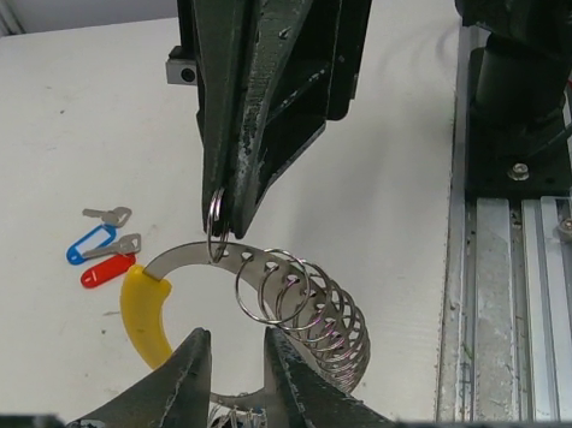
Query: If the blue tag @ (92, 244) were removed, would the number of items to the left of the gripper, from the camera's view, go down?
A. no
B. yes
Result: B
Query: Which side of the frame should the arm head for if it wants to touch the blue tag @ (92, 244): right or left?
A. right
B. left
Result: B
